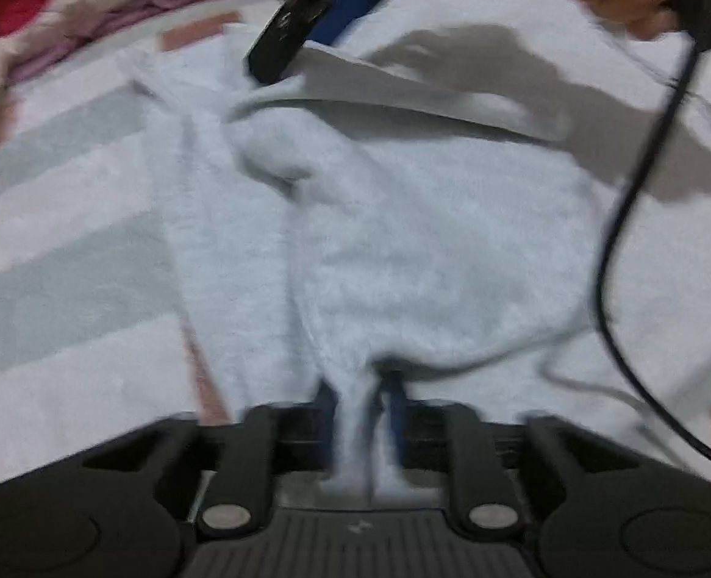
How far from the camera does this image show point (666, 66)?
10.96 inches

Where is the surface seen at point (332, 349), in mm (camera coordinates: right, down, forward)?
(-8, 22, 162)

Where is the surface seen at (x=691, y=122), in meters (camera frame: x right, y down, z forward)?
(0.241, -0.119, 0.246)

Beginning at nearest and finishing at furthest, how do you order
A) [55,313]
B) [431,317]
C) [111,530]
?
[111,530], [431,317], [55,313]

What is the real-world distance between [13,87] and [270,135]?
310 millimetres

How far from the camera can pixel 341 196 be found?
191 millimetres

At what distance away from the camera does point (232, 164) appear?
0.762 feet

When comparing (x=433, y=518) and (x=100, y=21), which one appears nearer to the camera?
(x=433, y=518)

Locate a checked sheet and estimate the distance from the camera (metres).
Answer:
(64, 219), 0.223 metres

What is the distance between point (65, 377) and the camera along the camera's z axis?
0.180m

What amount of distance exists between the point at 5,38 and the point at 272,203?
0.359 m

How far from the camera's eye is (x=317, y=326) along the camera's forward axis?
167 millimetres

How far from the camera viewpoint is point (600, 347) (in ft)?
0.568

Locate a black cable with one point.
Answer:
(609,245)

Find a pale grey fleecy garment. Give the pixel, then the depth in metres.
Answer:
[444,244], 0.185 metres

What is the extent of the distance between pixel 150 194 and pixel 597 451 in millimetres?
235

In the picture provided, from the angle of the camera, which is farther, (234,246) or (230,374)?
(234,246)

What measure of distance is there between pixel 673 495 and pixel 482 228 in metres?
0.150

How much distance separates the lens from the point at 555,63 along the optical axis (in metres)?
0.268

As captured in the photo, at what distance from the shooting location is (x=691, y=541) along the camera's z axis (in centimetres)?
4.6
